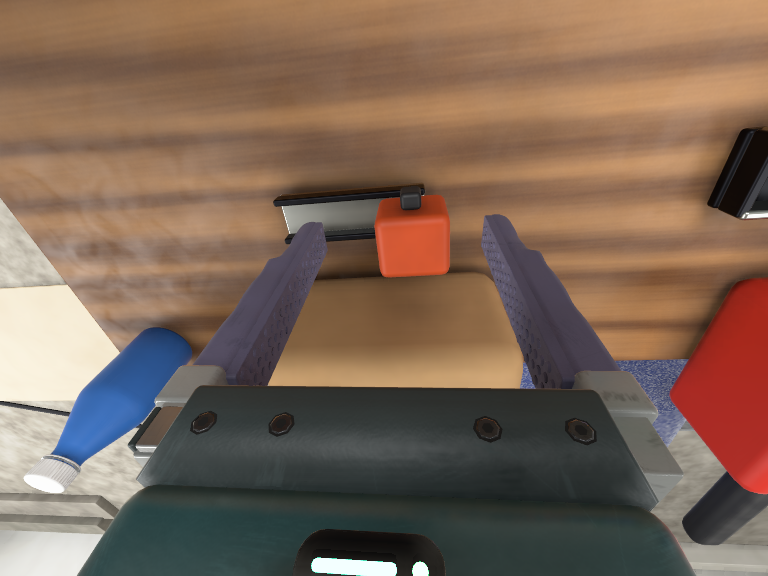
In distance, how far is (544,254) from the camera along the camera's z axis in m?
0.308

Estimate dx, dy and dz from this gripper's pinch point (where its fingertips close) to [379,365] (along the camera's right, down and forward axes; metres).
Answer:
(-0.013, 0.084, 0.064)

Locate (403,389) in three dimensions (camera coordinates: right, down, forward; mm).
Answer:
(4, 20, 63)

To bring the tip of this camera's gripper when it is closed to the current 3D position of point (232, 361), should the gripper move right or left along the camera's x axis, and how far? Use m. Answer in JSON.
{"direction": "left", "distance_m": 0.051}

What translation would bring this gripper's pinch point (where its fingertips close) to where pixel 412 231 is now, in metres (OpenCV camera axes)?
(0.009, -0.009, 0.043)

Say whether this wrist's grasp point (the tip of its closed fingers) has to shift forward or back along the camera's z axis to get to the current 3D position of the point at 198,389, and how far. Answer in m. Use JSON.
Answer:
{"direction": "back", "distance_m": 0.099}

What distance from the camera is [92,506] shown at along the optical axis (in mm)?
2519

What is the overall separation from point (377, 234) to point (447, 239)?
46 millimetres

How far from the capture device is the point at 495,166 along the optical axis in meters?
0.267

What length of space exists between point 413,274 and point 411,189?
0.190ft

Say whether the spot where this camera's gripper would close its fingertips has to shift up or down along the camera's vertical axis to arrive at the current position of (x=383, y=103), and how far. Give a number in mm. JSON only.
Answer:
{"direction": "up", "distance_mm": 114}

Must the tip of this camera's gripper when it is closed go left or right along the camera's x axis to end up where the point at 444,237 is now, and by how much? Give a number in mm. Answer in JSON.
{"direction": "right", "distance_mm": 30}

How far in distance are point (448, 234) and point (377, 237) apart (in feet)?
0.154

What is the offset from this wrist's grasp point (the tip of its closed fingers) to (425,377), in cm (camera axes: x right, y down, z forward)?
(2.0, 9.1, 6.1)

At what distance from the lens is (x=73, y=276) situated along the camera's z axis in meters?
0.362

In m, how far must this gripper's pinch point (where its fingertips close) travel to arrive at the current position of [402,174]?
0.130

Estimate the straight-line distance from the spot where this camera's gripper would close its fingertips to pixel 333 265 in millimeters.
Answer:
177

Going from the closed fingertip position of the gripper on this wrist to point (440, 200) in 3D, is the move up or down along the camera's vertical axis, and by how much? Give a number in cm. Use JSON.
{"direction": "up", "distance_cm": 3.4}

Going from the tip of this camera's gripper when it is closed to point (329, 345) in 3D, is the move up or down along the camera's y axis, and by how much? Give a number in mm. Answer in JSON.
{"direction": "down", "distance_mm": 72}

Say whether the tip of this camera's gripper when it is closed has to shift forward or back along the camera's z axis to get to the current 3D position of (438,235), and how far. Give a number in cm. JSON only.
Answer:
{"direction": "forward", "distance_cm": 4.3}
